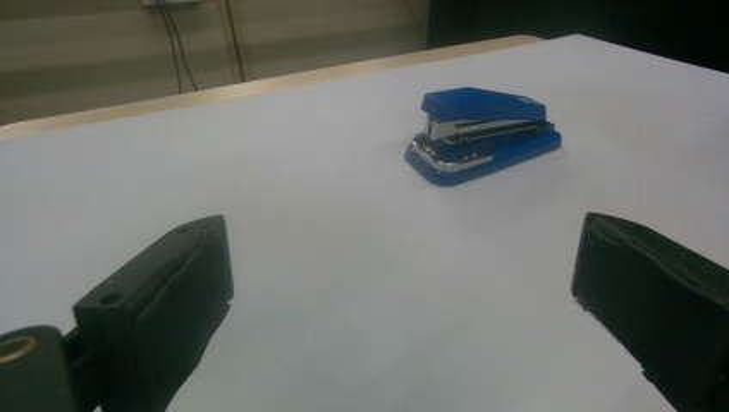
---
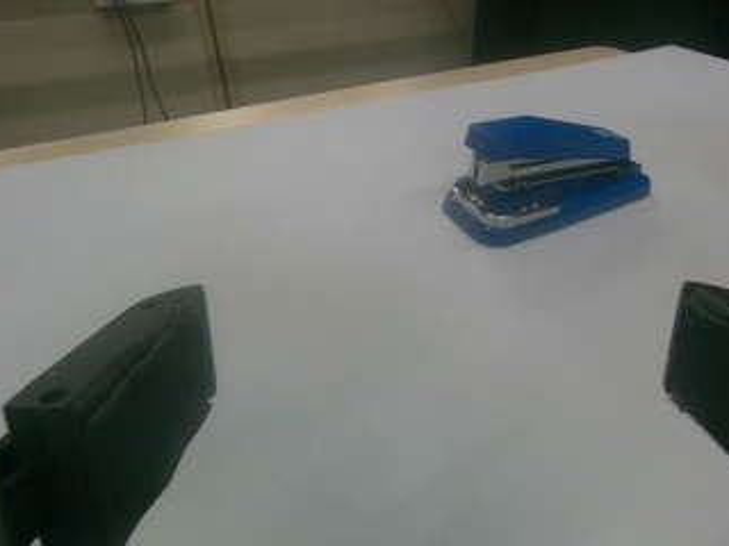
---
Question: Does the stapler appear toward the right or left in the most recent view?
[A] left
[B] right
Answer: [B]

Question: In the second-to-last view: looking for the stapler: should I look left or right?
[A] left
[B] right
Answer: [B]

